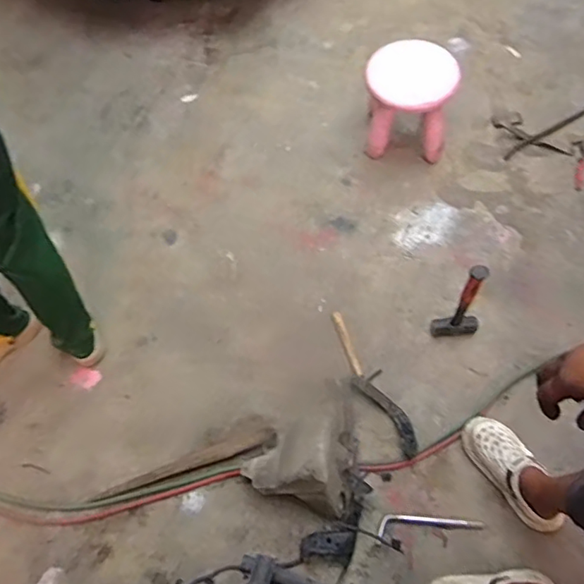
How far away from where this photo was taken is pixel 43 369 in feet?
5.128

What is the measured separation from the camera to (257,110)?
198.4cm

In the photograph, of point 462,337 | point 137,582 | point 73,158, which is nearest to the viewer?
point 137,582

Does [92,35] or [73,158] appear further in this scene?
[92,35]

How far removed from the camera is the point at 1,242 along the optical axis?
1.246 m

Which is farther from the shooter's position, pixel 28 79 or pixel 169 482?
pixel 28 79

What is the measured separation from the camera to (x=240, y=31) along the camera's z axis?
2138 mm

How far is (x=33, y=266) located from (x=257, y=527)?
856 mm

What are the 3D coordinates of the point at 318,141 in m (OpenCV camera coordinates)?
(0.092, -0.523, 1.899)

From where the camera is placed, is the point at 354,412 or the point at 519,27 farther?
the point at 519,27

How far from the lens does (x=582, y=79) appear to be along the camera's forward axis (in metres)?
1.933

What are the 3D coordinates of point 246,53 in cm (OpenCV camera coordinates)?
(-17.2, -90.5, 207.1)

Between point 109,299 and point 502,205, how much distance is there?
4.166 ft

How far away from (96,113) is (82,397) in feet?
3.523

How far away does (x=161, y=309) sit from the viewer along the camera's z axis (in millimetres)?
1647

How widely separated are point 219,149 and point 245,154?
10.2 cm

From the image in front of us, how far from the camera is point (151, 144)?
1.938 meters

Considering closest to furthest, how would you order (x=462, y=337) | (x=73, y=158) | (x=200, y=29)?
(x=462, y=337) < (x=73, y=158) < (x=200, y=29)

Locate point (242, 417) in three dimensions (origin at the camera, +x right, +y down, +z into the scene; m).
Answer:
(-0.135, 0.346, 1.510)

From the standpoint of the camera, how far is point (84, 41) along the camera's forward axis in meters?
2.193

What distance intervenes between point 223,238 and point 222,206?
128mm

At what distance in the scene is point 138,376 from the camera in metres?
1.567

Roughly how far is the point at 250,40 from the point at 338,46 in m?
0.354
